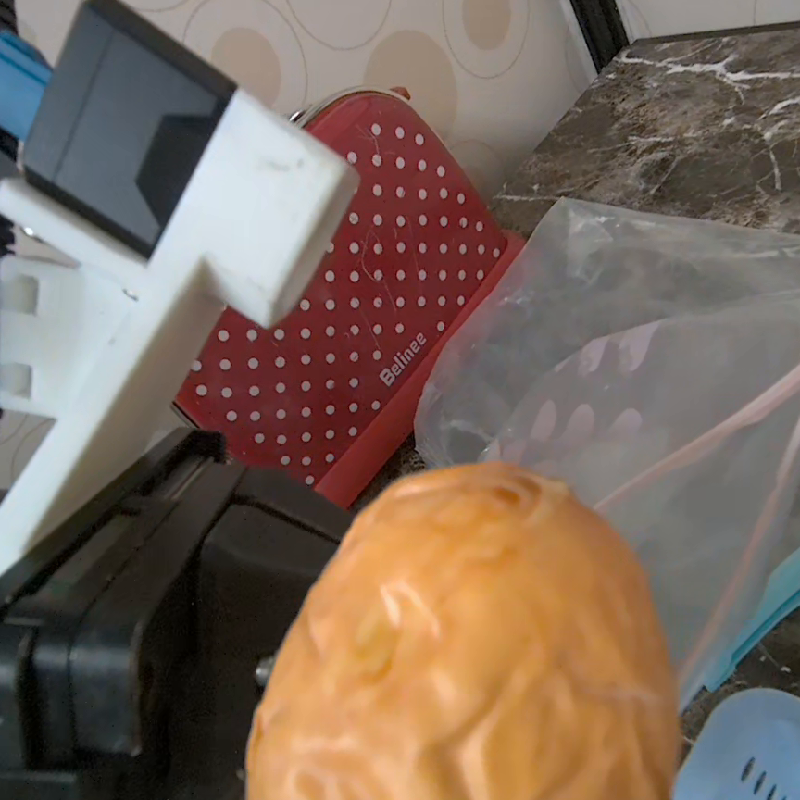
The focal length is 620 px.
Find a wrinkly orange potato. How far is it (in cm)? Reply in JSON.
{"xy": [467, 737], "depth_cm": 6.6}
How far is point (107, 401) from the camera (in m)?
0.105
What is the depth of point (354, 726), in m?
0.069
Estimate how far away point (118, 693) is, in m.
0.091
